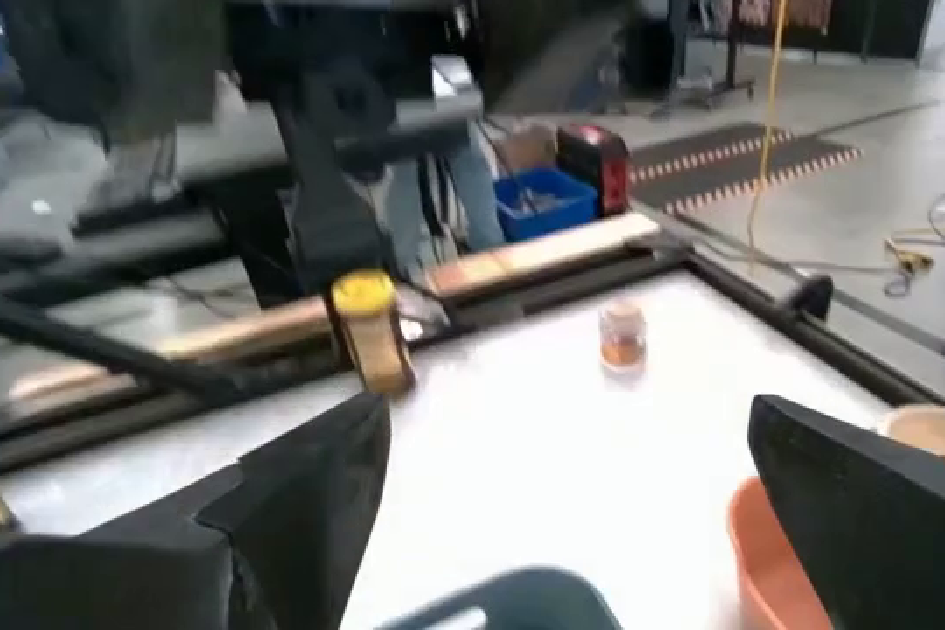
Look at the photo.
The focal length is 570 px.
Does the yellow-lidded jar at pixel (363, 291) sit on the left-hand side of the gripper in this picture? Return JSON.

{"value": true}

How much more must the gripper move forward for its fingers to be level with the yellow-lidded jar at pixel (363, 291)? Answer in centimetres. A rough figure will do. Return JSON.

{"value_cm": 36}

